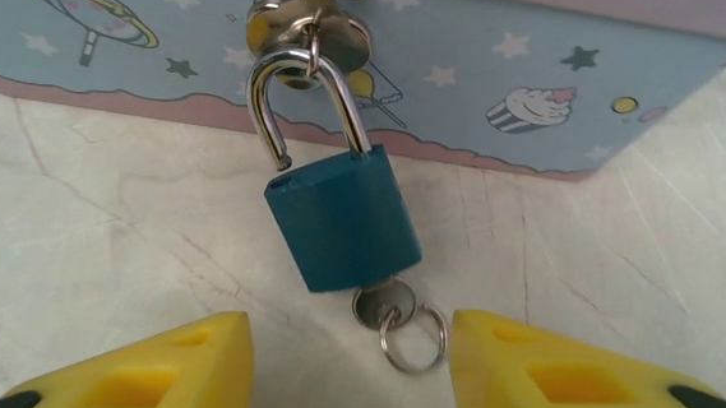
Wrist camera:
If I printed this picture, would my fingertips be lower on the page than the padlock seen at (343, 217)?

Yes.

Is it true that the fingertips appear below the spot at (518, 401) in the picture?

No.

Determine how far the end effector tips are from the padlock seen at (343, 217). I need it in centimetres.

It measures 2.2 centimetres.

